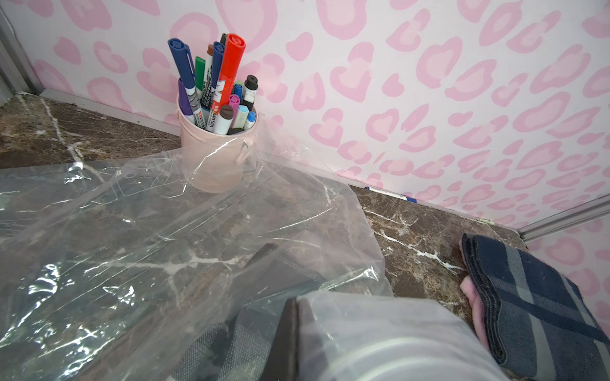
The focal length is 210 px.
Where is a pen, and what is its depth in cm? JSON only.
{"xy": [181, 52], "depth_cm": 17.7}
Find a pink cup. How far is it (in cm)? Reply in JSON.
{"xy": [214, 155], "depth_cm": 26.4}
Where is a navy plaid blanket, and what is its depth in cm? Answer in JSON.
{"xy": [547, 340], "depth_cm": 35.3}
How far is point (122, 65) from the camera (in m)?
0.31
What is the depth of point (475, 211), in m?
0.60
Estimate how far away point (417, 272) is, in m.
0.40
